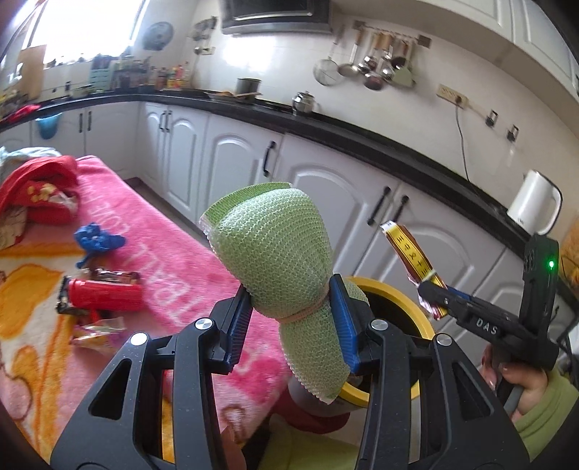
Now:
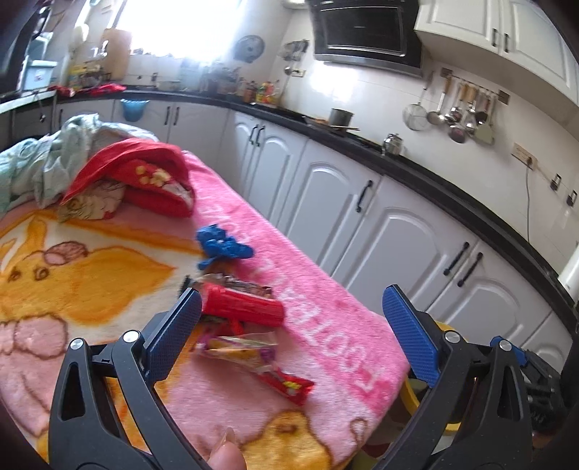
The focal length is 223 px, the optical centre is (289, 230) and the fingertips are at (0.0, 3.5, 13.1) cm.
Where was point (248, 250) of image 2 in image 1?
[120, 239]
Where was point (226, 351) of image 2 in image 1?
[84, 339]
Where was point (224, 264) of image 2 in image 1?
[100, 258]
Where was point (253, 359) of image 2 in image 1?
[106, 344]
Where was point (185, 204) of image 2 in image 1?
[68, 210]
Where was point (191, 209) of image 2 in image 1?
[76, 213]
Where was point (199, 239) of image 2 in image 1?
[77, 240]
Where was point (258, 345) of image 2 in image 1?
[107, 330]
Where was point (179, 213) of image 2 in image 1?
[66, 220]
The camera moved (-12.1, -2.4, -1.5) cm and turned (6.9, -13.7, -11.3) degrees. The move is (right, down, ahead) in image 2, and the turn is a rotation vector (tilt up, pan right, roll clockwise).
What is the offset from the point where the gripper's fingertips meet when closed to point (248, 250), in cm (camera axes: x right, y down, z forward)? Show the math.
In image 1: (120, 239)
Lens distortion: too large to triangulate
Depth ≈ 31.3 cm
Right of the camera = (x - centre x) · depth / focal length = (248 - 289) · 31.3 / 223 = -5.8 cm
Down from the camera = (y - centre y) · depth / focal length = (250 - 230) · 31.3 / 223 = 2.8 cm
From the fingertips = (right, down, depth) - fingertips = (-5.8, 2.8, 31.3) - (0.0, 3.5, 13.1) = (-5.8, -0.7, 18.2) cm
If I closed now, would that point be between the fingertips? no
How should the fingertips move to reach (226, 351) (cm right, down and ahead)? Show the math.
In image 1: (84, 339)
Lens distortion: too large to triangulate
Depth ≈ 16.8 cm
Right of the camera ≈ -5.4 cm
Down from the camera ≈ 10.5 cm
From the fingertips = (right, down, depth) - fingertips = (-5.4, 10.5, 16.8) - (0.0, 3.5, 13.1) = (-5.4, 7.0, 3.7) cm
If I closed now, would that point be between the fingertips? no
